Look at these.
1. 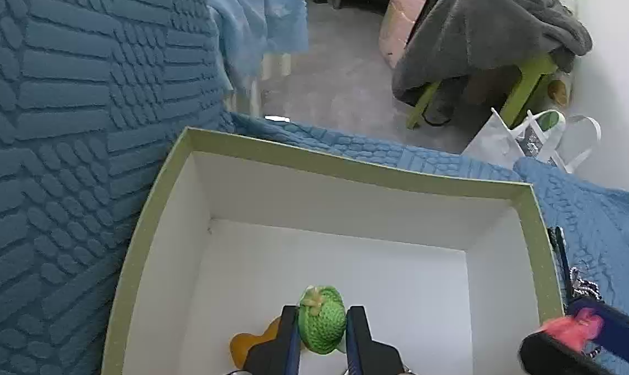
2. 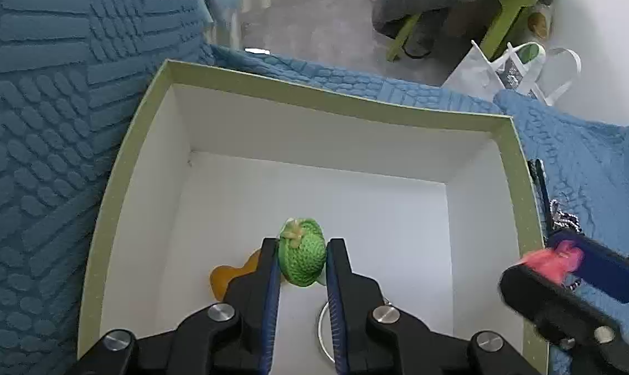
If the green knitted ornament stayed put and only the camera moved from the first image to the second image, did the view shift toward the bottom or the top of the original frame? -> the bottom
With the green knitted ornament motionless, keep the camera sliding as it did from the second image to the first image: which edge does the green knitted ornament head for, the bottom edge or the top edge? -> the bottom edge
